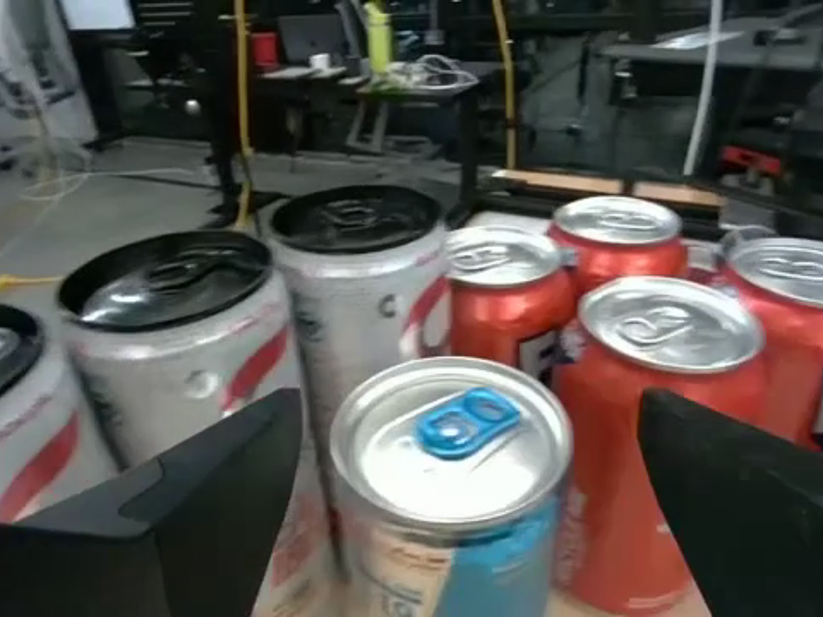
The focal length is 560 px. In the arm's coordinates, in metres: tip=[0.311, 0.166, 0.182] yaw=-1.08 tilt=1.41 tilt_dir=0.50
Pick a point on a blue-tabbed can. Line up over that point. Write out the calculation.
Blue-tabbed can: at (450, 472)
Spot straight below the gripper: (465, 489)
Gap right in the picture ≈ -0.003 m
Gap up in the picture ≈ 0.005 m
Picture right, in the arm's axes = (cos(yaw), sin(yaw)) = (cos(-1.08), sin(-1.08)) = (0.471, -0.882)
Picture up, in the arm's axes = (-sin(yaw), cos(yaw)) = (0.882, 0.471)
Move = gap right × picture right + gap up × picture up = -0.003 × (0.471, -0.882) + 0.005 × (0.882, 0.471) = (0.003, 0.005) m
New position = tip + move = (0.311, 0.166) + (0.003, 0.005) = (0.314, 0.171) m
Distance to move = √(0.003² + 0.005²) = 0.006 m
Lined up before the move (within 0.02 m)? 0.006 < 0.02, so yes
